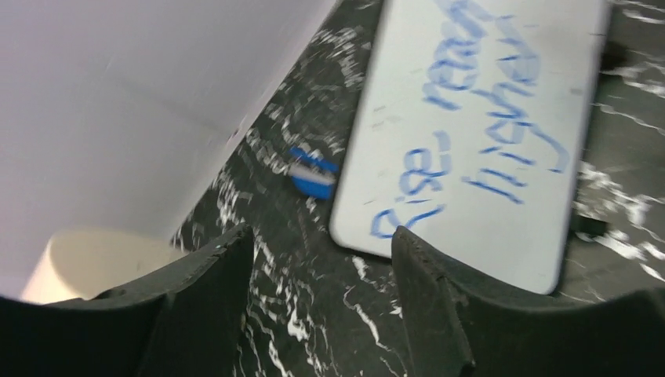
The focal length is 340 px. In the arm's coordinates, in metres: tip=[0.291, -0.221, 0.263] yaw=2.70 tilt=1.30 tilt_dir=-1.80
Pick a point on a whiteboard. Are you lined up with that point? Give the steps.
Whiteboard: at (460, 166)
Spot straight below the gripper: (469, 279)
Offset right in the image ≈ 0.033 m (as if seen from straight overhead; perspective puts the point's pixel left of the landing spot)
Offset up in the image ≈ 0.071 m
Image right, in the arm's axes = (cos(yaw), sin(yaw)) = (cos(2.70), sin(2.70)) = (-0.904, 0.427)
Image up, in the arm's axes = (-sin(yaw), cos(yaw)) = (-0.427, -0.904)
Move = offset right × image right + offset up × image up = 0.033 × (-0.904, 0.427) + 0.071 × (-0.427, -0.904) = (-0.060, -0.050) m
Goal = tip + move = (0.291, -0.221) + (-0.060, -0.050) = (0.231, -0.271) m
Length of the move = √((-0.060)² + (-0.050)²) = 0.078 m
Lined up (within 0.02 m)? 0.078 ≥ 0.02, so no
